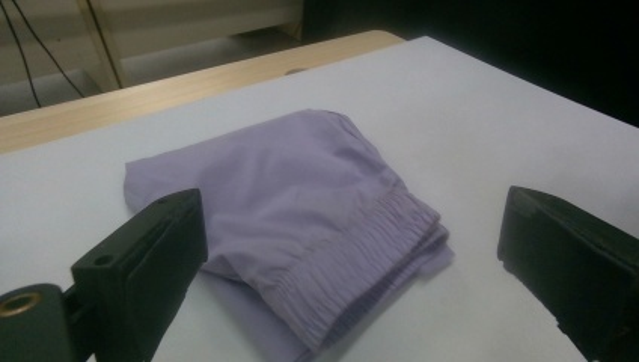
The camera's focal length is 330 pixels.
Q: How much further from the lens than the spot at pixel 350,189 is the spot at pixel 360,85 (centimetres)?
A: 15.8
Q: Can you estimate how far the garment @ 287,181 is from the spot at pixel 547,284 (centimetres)?
A: 19.2
Q: What distance separates the garment @ 287,181 from the camera (centimetres)?
A: 25.0
Q: Tell me how far into the scene the spot at pixel 383,106 sits, measured from the camera. Measure in centimetres.
A: 37.2
